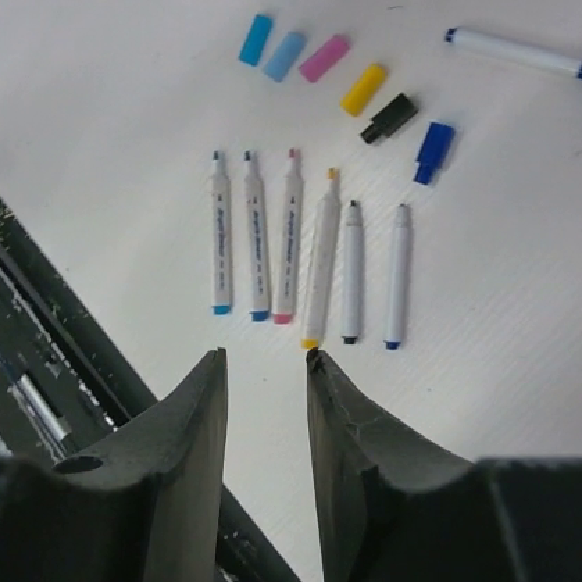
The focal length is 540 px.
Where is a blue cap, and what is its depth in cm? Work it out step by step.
Pixel: (435, 147)
Opposite edges: (421, 182), (444, 124)
Span in pixels = √((444 − 421)² + (182 − 124)²) = 62 px
Actual span ≈ 3.3 cm
Distance = focal length × actual span / span in pixels = 540 × 3.3 / 62 = 28.7 cm
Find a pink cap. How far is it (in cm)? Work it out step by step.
Pixel: (318, 64)
Opposite edges: (305, 77), (344, 38)
Span in pixels = √((344 − 305)² + (77 − 38)²) = 55 px
Actual span ≈ 3.2 cm
Distance = focal length × actual span / span in pixels = 540 × 3.2 / 55 = 31.4 cm
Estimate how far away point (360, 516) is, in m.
0.06
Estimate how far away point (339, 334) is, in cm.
33.7
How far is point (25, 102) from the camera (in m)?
0.47
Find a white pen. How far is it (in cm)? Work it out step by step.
Pixel: (284, 297)
Opposite edges: (282, 324), (298, 154)
Span in pixels = √((298 − 282)² + (324 − 154)²) = 171 px
Actual span ≈ 10.9 cm
Distance = focal length × actual span / span in pixels = 540 × 10.9 / 171 = 34.4 cm
